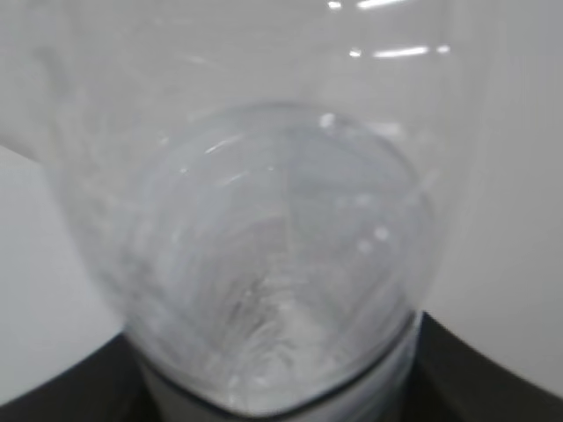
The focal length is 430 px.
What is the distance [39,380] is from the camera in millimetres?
300

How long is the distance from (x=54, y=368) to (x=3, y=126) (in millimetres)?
303

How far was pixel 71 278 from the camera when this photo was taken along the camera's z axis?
1.262 feet

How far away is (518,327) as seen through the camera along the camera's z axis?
1.549 feet

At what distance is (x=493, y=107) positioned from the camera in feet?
1.443

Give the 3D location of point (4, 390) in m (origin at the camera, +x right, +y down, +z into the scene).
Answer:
(-0.179, 0.126, 0.279)

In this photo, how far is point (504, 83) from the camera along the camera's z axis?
1.429 feet

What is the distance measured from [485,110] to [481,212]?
0.108 meters

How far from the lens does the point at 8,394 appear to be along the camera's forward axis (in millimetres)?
279

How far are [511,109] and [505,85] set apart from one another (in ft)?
0.081

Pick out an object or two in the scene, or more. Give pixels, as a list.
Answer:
- Nongfu Spring water bottle (274, 265)

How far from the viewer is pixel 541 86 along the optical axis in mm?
431

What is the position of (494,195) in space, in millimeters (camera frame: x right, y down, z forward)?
(226, 1, 464)

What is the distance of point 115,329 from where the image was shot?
0.363 metres

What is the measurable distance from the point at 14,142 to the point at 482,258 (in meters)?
0.531
